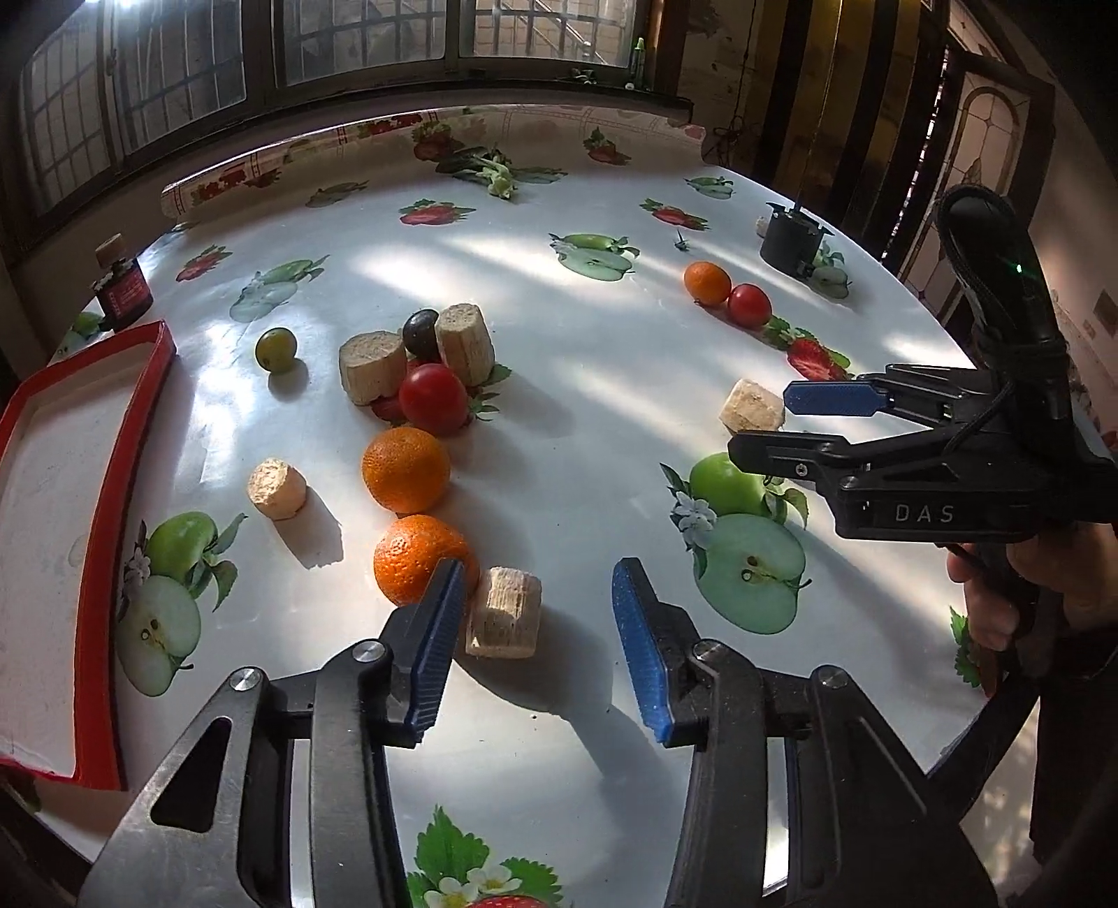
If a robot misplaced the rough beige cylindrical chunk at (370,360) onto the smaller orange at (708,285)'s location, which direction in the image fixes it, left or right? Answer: Left
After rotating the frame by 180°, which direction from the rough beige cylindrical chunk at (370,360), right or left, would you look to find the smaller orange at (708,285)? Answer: Left
